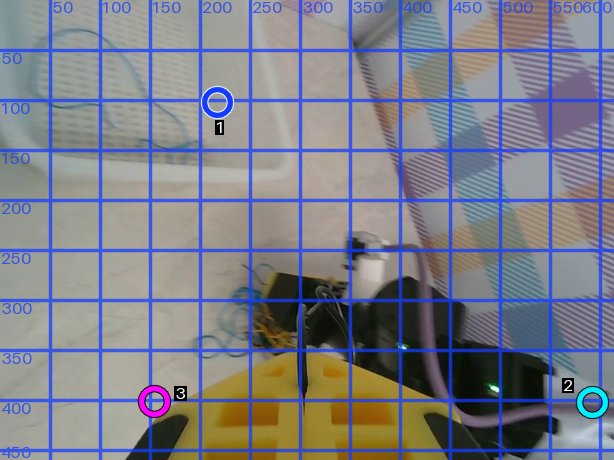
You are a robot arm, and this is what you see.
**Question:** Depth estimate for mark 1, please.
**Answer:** Somewhere near 48cm.

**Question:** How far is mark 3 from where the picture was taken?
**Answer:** It's 35cm away.

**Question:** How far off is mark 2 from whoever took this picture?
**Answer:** It's roughly 29cm from the lens.

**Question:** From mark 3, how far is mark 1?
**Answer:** 35cm

